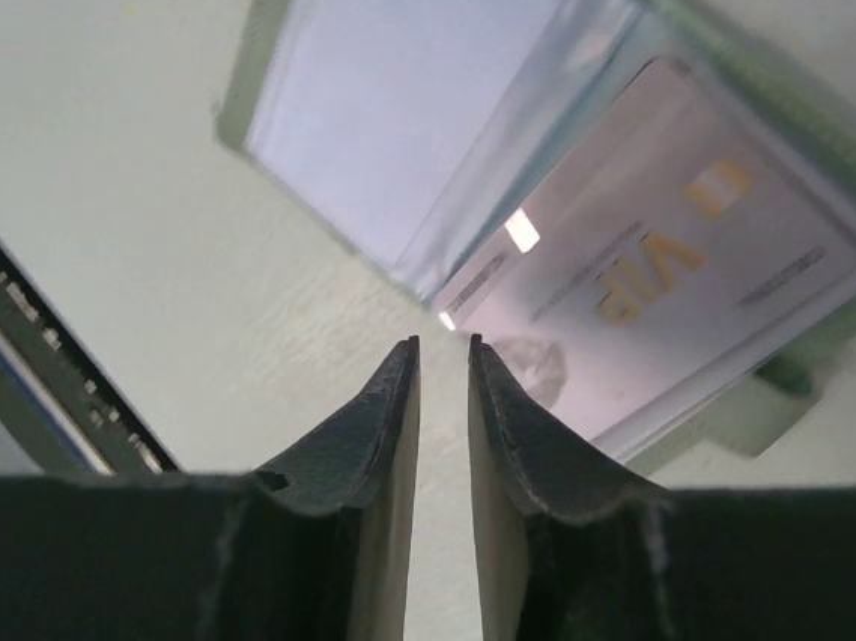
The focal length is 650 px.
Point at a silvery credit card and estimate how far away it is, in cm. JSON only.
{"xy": [685, 246], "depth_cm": 13.5}
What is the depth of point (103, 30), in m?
0.212
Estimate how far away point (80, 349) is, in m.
0.311
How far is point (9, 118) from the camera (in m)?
0.260
